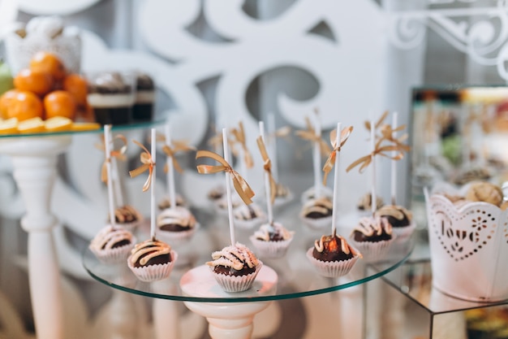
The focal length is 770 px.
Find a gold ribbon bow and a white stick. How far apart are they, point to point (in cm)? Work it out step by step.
Gold ribbon bow: pixel (267, 168), depth ≈ 82.9 cm
White stick: pixel (228, 188), depth ≈ 75.0 cm
Offset in the image plane ≈ 4.4 cm
Depth offset = 82.9 - 75.0 = 7.9 cm
Distance = √(offset in the image plane² + depth offset²) = √(4.4² + 7.9²) = 9.0 cm
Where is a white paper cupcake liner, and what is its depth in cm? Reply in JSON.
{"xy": [332, 265], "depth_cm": 77.3}
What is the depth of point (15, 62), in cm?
95.6
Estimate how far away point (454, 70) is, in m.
1.051
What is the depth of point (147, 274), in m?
0.775
